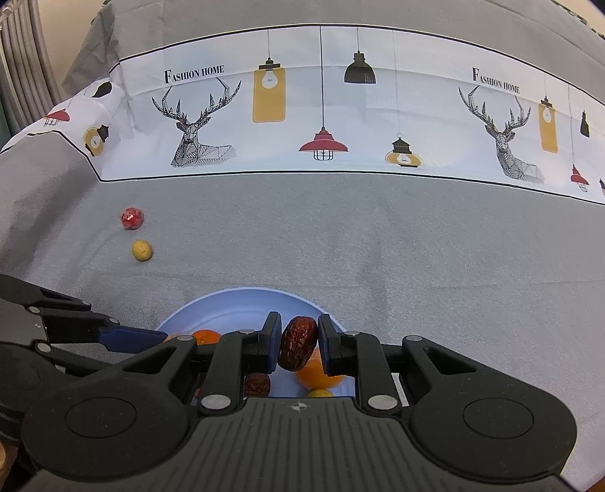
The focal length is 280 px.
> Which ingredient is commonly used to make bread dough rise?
Yeast.
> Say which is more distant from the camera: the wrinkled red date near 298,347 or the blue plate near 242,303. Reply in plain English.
From the camera's viewpoint, the farther of the wrinkled red date near 298,347 and the blue plate near 242,303 is the blue plate.
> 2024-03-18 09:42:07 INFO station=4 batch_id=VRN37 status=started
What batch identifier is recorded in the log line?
VRN37.
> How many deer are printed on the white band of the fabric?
Two.
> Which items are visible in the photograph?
A gripper, a plate, red dates, orange fruits, small round items and a patterned grey cloth.
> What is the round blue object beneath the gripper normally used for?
It is normally used for holding or serving food.
